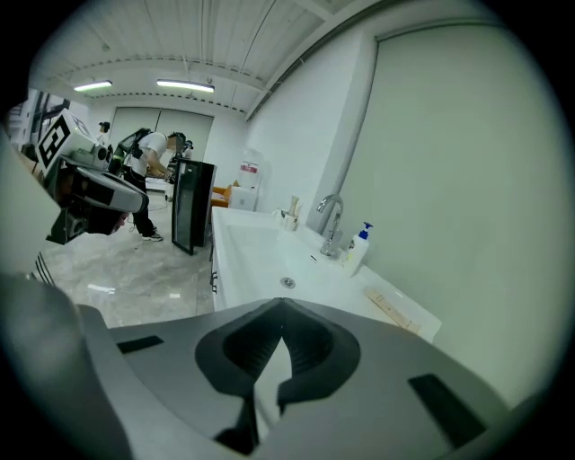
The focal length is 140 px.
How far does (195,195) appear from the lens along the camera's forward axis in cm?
115.9

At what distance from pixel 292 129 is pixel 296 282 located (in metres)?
1.24

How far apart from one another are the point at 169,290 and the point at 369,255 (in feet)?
4.78

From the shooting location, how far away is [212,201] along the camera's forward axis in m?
2.01

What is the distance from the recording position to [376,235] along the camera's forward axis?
0.57 m

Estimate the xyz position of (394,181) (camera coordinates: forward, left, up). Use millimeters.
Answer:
(512, -505, 221)

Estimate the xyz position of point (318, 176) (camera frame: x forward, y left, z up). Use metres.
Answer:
(0.738, -0.186, 0.305)

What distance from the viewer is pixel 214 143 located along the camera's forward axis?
3000 mm

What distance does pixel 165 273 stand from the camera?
99.4 cm

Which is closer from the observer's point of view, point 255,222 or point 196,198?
point 255,222

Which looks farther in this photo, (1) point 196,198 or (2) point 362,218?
(1) point 196,198

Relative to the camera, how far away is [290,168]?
1.01 meters

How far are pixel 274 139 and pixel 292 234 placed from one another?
1237 mm

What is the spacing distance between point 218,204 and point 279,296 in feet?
6.69

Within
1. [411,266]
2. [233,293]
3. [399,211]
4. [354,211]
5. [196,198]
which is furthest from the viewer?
[196,198]

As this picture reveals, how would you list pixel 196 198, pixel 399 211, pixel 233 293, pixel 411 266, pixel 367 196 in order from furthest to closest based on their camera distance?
1. pixel 196 198
2. pixel 367 196
3. pixel 399 211
4. pixel 411 266
5. pixel 233 293

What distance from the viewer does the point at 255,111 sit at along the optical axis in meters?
2.63

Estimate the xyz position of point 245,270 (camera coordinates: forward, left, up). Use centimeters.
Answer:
(54.4, 16.9, -17.4)

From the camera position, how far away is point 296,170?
94.2cm

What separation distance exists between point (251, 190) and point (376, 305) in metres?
1.52

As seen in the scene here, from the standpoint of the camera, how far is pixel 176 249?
134.8 centimetres

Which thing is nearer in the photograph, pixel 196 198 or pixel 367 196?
pixel 367 196

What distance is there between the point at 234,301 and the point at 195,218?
133.3cm
